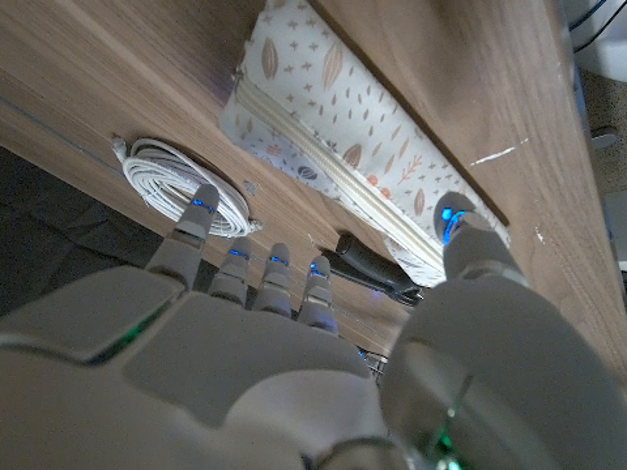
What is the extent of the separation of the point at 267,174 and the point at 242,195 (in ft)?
0.225

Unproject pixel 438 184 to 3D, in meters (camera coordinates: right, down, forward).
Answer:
(0.075, -0.028, 0.169)

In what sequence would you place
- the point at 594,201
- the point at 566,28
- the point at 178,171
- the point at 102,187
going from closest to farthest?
the point at 566,28 < the point at 594,201 < the point at 178,171 < the point at 102,187

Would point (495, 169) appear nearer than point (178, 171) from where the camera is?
Yes

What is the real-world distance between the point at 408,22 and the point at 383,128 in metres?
0.043

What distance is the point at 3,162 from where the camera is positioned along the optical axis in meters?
0.599

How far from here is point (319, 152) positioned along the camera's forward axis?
15.5 cm

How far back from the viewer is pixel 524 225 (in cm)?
19.6

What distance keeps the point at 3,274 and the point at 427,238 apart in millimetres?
813

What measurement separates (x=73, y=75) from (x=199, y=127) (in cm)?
11.4

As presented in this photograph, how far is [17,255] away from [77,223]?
11.1 centimetres

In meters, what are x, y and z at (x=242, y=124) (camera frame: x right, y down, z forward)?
(-0.038, -0.055, 0.159)

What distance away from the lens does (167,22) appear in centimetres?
17.5

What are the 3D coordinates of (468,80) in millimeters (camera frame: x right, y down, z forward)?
(73, -67, 133)

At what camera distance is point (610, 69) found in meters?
0.466

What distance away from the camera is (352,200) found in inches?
6.64

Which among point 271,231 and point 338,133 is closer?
point 338,133

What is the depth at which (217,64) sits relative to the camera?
18.7 cm

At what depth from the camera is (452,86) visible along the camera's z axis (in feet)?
0.454

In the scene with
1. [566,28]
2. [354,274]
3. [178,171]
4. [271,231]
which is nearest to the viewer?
[566,28]

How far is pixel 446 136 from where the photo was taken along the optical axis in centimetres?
16.2

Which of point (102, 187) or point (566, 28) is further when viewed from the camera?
point (102, 187)

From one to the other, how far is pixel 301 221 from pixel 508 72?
237 mm
